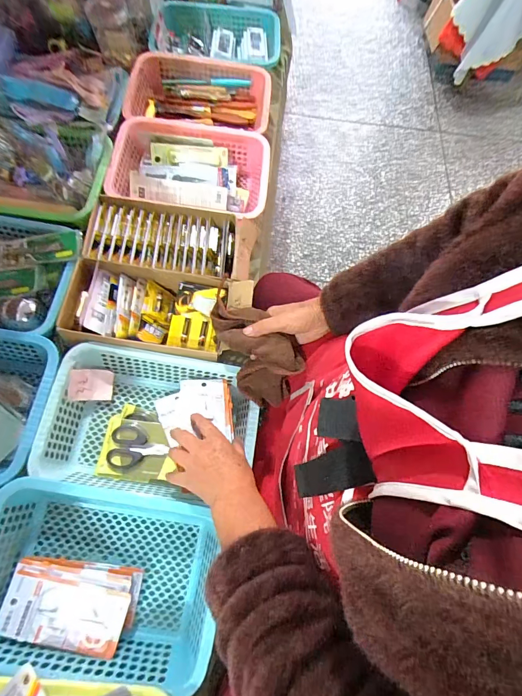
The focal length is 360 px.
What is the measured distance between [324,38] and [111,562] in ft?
7.202

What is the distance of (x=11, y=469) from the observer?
1.618 ft

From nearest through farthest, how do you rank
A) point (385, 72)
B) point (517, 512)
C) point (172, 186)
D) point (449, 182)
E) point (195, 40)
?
1. point (517, 512)
2. point (172, 186)
3. point (195, 40)
4. point (449, 182)
5. point (385, 72)

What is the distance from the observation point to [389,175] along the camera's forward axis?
1438 millimetres

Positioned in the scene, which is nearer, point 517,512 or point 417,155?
point 517,512

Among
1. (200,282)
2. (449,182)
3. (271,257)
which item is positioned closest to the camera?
(200,282)

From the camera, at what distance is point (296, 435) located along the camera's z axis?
1.449 ft

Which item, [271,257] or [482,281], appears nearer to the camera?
[482,281]

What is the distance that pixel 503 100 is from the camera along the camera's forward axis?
1.704m

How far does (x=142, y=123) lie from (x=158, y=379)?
1.710 ft

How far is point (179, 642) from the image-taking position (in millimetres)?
502

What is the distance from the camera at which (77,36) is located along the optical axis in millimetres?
797

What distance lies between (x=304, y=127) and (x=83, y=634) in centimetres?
166.4

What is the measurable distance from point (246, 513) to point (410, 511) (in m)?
0.252

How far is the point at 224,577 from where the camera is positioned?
12.55 inches

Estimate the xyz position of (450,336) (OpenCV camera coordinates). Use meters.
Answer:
(0.103, -0.006, 0.197)

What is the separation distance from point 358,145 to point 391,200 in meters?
0.302

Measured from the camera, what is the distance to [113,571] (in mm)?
516

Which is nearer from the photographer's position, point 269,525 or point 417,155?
point 269,525

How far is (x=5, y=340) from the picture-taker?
1.851 feet

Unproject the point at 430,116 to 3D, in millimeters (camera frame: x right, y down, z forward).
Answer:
(735, -1003, 1580)

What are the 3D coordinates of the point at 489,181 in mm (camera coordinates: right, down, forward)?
(922, -674, 1471)

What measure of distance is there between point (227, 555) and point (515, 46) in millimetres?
2073
